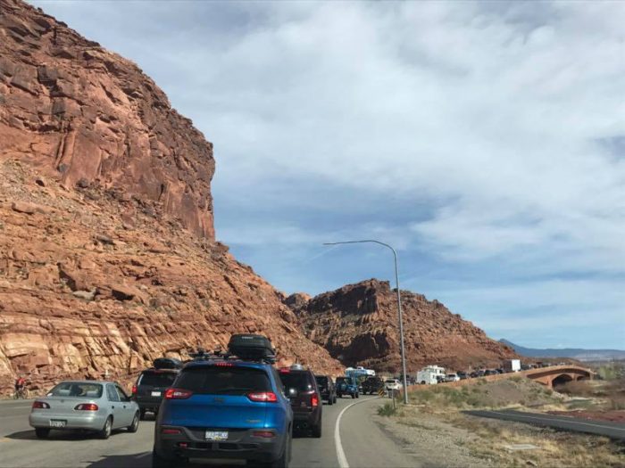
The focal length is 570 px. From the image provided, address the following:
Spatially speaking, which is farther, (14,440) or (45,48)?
(45,48)

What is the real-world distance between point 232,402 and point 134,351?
36.7 m

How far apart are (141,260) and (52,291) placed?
13.1 metres

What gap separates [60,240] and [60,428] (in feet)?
129

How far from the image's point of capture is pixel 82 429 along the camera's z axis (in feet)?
43.5

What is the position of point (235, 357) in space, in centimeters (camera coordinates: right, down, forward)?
(-297, 477, 2194)

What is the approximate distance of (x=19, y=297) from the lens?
3728 cm

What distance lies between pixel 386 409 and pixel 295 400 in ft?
45.9

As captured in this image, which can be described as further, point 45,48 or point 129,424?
point 45,48

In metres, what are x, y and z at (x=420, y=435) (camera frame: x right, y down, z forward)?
(3.46, 6.44, 18.20)

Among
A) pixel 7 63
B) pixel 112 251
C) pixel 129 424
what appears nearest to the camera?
pixel 129 424

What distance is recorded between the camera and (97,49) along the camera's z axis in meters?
78.3

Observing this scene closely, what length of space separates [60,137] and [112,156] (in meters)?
6.93

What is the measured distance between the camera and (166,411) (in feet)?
27.5

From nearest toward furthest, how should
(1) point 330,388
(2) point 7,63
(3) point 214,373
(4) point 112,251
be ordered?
(3) point 214,373 < (1) point 330,388 < (4) point 112,251 < (2) point 7,63

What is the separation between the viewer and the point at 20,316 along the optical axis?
35906mm

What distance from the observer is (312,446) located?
14008 mm

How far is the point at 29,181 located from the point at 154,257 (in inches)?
582

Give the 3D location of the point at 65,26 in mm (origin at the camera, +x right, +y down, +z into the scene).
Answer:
(-32833, -27667, 75875)

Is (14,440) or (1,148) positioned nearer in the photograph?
(14,440)

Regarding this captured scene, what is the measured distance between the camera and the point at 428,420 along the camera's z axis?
26.3 m

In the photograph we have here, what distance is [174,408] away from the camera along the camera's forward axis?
8.34 m

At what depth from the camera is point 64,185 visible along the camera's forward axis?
6169cm
